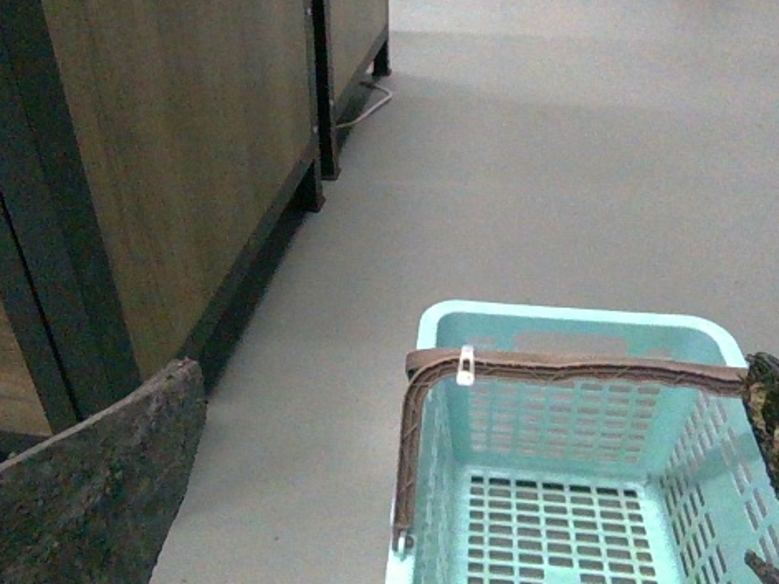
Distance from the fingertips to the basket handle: 0.33 m.
